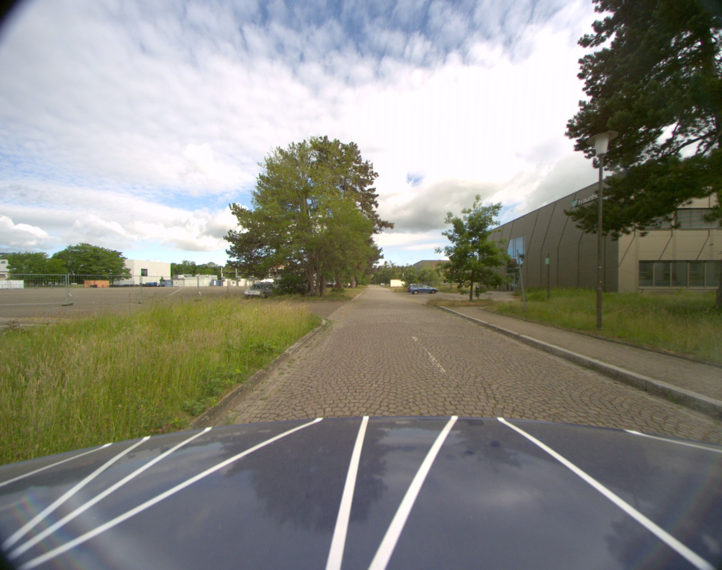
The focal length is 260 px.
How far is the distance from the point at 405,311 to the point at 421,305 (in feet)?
17.7

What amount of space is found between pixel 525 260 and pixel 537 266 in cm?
241

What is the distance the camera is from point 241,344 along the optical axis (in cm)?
571

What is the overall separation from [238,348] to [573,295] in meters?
23.1

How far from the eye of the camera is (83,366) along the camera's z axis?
130 inches

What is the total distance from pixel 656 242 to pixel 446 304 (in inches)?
718

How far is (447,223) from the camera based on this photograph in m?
19.2

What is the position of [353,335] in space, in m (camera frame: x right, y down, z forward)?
(-0.22, 1.65, 8.59)

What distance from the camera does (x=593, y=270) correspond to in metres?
22.4

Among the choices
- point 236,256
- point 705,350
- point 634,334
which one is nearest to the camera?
point 705,350

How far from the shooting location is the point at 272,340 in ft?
21.0

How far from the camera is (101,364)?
3.46m

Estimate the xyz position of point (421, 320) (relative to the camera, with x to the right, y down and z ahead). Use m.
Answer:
(2.74, 1.60, 11.68)

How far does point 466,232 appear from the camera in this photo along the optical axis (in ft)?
59.7

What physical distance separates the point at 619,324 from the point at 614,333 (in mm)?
2334

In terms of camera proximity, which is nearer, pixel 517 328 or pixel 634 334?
pixel 634 334

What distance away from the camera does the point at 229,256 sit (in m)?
29.7

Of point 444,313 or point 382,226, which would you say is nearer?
point 444,313

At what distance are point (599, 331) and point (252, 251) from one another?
27916mm

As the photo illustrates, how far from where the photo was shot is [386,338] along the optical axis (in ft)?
26.1

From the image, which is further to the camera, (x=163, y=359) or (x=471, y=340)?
(x=471, y=340)

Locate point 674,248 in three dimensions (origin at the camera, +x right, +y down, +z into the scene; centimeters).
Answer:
(2430, -280, 1979)

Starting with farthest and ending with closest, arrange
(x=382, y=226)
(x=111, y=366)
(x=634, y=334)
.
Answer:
(x=382, y=226), (x=634, y=334), (x=111, y=366)
